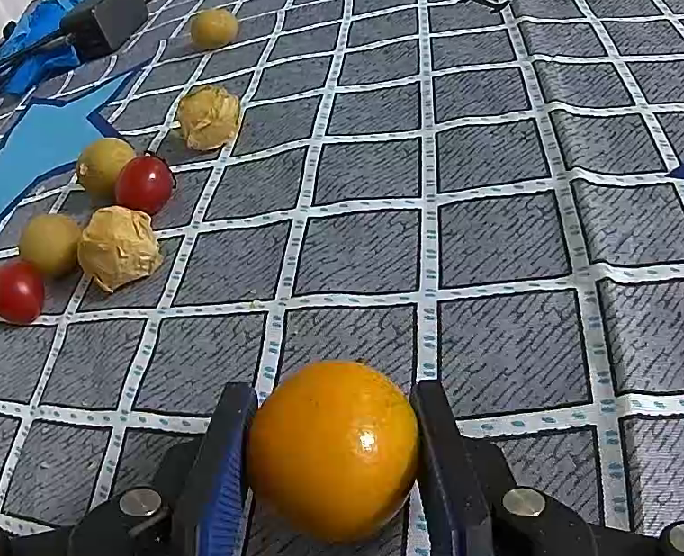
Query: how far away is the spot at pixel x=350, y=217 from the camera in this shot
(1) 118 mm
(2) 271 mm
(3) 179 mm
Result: (3) 179 mm
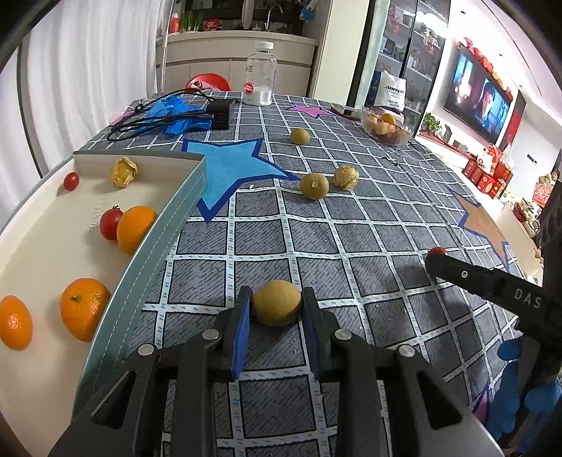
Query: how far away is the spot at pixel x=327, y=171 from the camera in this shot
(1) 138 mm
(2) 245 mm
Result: (2) 245 mm
